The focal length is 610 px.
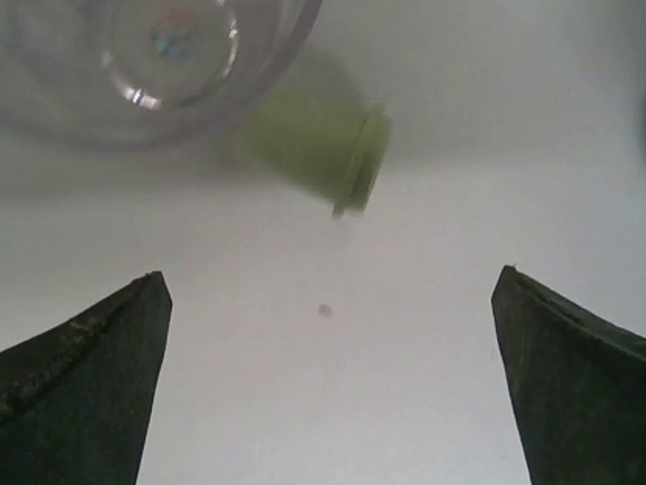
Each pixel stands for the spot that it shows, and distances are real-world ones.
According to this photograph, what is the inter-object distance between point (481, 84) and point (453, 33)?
19mm

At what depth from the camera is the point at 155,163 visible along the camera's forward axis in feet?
0.631

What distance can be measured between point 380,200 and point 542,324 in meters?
0.092

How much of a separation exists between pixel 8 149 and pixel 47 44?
3.6cm

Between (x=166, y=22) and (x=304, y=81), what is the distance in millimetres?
48

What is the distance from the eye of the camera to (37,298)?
192 millimetres

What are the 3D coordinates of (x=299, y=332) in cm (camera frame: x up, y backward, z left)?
(-2.9, -20.3, 0.8)

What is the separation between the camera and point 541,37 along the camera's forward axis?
0.204 m

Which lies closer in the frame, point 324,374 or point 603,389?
point 603,389

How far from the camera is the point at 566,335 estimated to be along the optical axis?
10.8 centimetres

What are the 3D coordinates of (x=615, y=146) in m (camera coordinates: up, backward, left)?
(0.033, -0.211, -0.101)

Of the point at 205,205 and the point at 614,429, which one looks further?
the point at 205,205

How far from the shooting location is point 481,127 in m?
0.204

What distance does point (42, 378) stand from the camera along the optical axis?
0.270 feet

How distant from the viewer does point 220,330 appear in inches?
7.88

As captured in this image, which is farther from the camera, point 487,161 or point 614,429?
point 487,161

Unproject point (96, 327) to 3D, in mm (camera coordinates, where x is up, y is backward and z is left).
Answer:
(-14, -102, 38)

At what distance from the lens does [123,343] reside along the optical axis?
0.356 ft

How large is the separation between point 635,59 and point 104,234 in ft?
0.620

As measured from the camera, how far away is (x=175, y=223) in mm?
195

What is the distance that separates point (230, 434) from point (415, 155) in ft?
0.365
